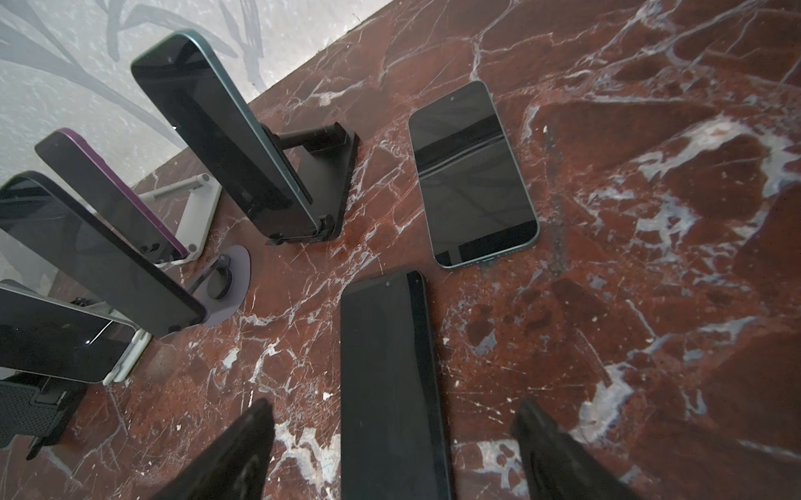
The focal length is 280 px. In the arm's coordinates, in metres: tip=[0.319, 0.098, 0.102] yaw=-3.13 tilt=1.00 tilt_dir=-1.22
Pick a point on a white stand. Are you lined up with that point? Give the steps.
White stand: pixel (204, 188)
Where the gripper would land if it went straight down: (459, 406)
Error right in the picture ~ -0.316 m
Error up in the picture ~ 0.247 m
Picture right, in the arm's axes = (cos(yaw), sin(yaw)) = (cos(-3.13), sin(-3.13)) = (-1.000, -0.012)
Picture up, in the arm's axes = (-sin(yaw), cos(yaw)) = (0.012, -1.000)
Move = error right * picture right + error up * picture up = -0.316 * (-1.000, -0.012) + 0.247 * (0.012, -1.000) = (0.319, -0.243) m
Target = tip + move = (0.319, 0.098) + (0.319, -0.243) = (0.638, -0.145) m
Length of the move = sqrt(0.319**2 + (-0.243)**2) = 0.401 m
Lined up (within 0.02 m)? 0.401 >= 0.02, so no
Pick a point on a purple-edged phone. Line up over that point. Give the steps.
Purple-edged phone: pixel (65, 151)
Where the gripper would land if it went straight down: (459, 406)
Error right in the picture ~ -0.311 m
Error up in the picture ~ 0.201 m
Picture right, in the arm's axes = (cos(yaw), sin(yaw)) = (cos(-3.13), sin(-3.13)) = (-1.000, -0.012)
Picture up, in the arm's axes = (-sin(yaw), cos(yaw)) = (0.012, -1.000)
Move = error right * picture right + error up * picture up = -0.311 * (-1.000, -0.012) + 0.201 * (0.012, -1.000) = (0.313, -0.197) m
Target = tip + move = (0.319, 0.098) + (0.313, -0.197) = (0.632, -0.099) m
Length of the move = sqrt(0.313**2 + (-0.197)**2) = 0.370 m
Already lined up (within 0.02 m)? 0.370 >= 0.02, so no
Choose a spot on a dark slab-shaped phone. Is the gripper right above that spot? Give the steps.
Dark slab-shaped phone: pixel (396, 464)
Where the gripper would land if it went straight down: (459, 406)
Error right in the picture ~ -0.039 m
Error up in the picture ~ -0.030 m
Picture right, in the arm's axes = (cos(yaw), sin(yaw)) = (cos(-3.13), sin(-3.13)) = (-1.000, -0.012)
Picture up, in the arm's axes = (-sin(yaw), cos(yaw)) = (0.012, -1.000)
Move = error right * picture right + error up * picture up = -0.039 * (-1.000, -0.012) + (-0.030) * (0.012, -1.000) = (0.039, 0.030) m
Target = tip + move = (0.319, 0.098) + (0.039, 0.030) = (0.358, 0.128) m
Length of the move = sqrt(0.039**2 + 0.030**2) = 0.049 m
Lined up (within 0.02 m)? 0.049 >= 0.02, so no
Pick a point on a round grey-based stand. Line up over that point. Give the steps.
Round grey-based stand: pixel (221, 308)
Where the gripper would land if it went straight down: (459, 406)
Error right in the picture ~ -0.242 m
Error up in the picture ~ 0.086 m
Picture right, in the arm's axes = (cos(yaw), sin(yaw)) = (cos(-3.13), sin(-3.13)) = (-1.000, -0.012)
Picture up, in the arm's axes = (-sin(yaw), cos(yaw)) = (0.012, -1.000)
Move = error right * picture right + error up * picture up = -0.242 * (-1.000, -0.012) + 0.086 * (0.012, -1.000) = (0.243, -0.083) m
Target = tip + move = (0.319, 0.098) + (0.243, -0.083) = (0.562, 0.015) m
Length of the move = sqrt(0.243**2 + (-0.083)**2) = 0.257 m
Already lined up (within 0.02 m)? 0.257 >= 0.02, so no
